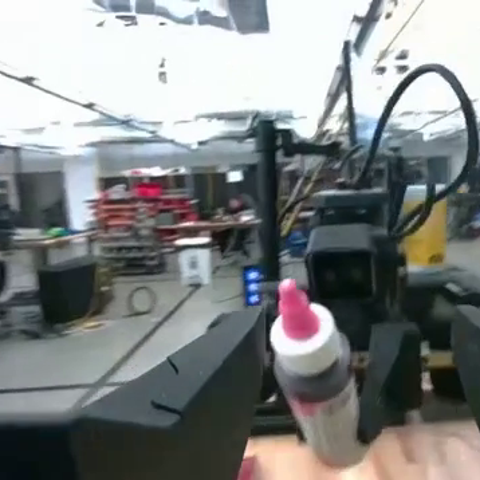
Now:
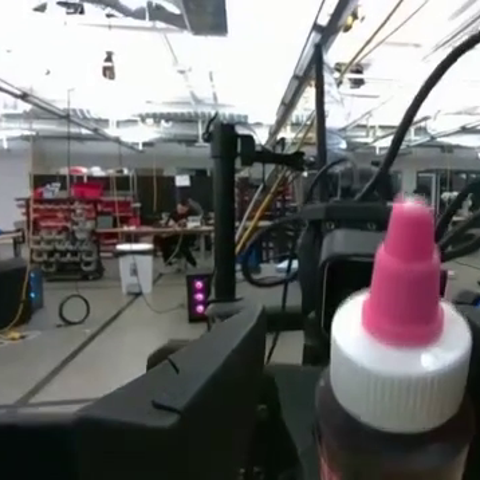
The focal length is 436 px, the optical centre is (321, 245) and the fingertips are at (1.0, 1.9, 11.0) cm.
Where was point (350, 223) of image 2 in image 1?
[345, 209]
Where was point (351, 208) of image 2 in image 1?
[346, 197]
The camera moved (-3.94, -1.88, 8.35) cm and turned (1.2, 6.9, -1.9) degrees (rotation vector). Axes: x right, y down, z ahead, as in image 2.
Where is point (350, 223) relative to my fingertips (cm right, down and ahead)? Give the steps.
Same point in image 1: (345, 209)
Lens distortion: small
Corrected for the turn = (345, 209) rotated by (-1.2, -6.9, 1.9) degrees = (293, 218)
Shift in x = 293 - 350 = -57 px
Pixels from centre = 293 - 321 = -28 px
Depth = (focal length * move right - pixels from centre * move ahead) / shift = (436 * (-3.94) - (-28) * 8.35) / (-57) = (-1717.84 - (-233.8)) / (-57) = -1484.04 / (-57) = 26.0 cm
Right of the camera = (x - centre x) * depth / focal length = (350 - 321) * 26.0 / 436 = 1.7 cm
Down from the camera = (y - centre y) * depth / focal length = (223 - 245) * 26.0 / 436 = -1.3 cm
Offset = (right, down, depth) - fingertips = (1.7, -1.3, 26.0) - (1.0, 1.9, 11.0) = (0.7, -3.2, 15.0) cm
Between the fingers? no
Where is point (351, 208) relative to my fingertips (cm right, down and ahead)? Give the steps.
Same point in image 1: (346, 197)
Lens distortion: small
Corrected for the turn = (346, 197) rotated by (-1.2, -6.9, 1.9) degrees = (295, 206)
Shift in x = 295 - 351 = -56 px
Pixels from centre = 295 - 321 = -26 px
Depth = (focal length * move right - pixels from centre * move ahead) / shift = (436 * (-3.94) - (-26) * 8.35) / (-56) = (-1717.84 - (-217.1)) / (-56) = -1500.74 / (-56) = 26.8 cm
Right of the camera = (x - centre x) * depth / focal length = (351 - 321) * 26.8 / 436 = 1.8 cm
Down from the camera = (y - centre y) * depth / focal length = (208 - 245) * 26.8 / 436 = -2.3 cm
Offset = (right, down, depth) - fingertips = (1.8, -2.3, 26.8) - (1.0, 1.9, 11.0) = (0.8, -4.2, 15.8) cm
Between the fingers? no
